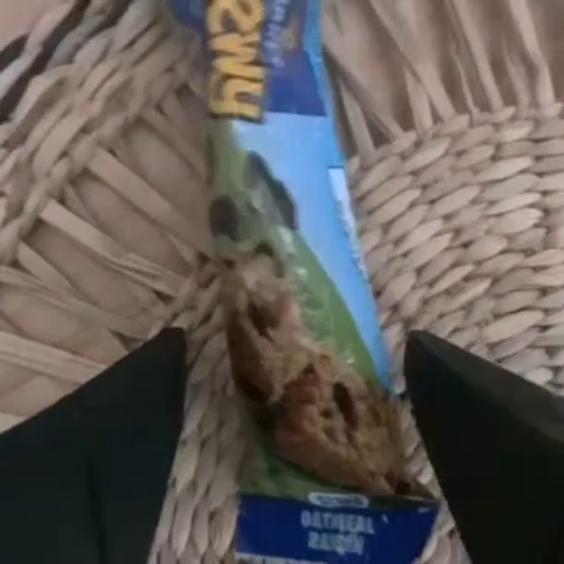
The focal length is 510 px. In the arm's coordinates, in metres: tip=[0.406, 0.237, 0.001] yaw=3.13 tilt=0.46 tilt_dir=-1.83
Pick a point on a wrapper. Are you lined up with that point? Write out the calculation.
Wrapper: pixel (336, 508)
Going straight down, the gripper lands at: (294, 365)
Error right in the picture ≈ 0.004 m
Error up in the picture ≈ -0.025 m
Picture right, in the arm's axes = (cos(yaw), sin(yaw)) = (cos(3.13), sin(3.13)) = (-1.000, 0.012)
Picture up, in the arm's axes = (-sin(yaw), cos(yaw)) = (-0.012, -1.000)
Move = error right * picture right + error up * picture up = 0.004 * (-1.000, 0.012) + (-0.025) * (-0.012, -1.000) = (-0.004, 0.025) m
Goal = tip + move = (0.406, 0.237) + (-0.004, 0.025) = (0.402, 0.262) m
Length of the move = sqrt((-0.004)^2 + 0.025^2) = 0.025 m
Lined up (within 0.02 m)? 0.025 >= 0.02, so no
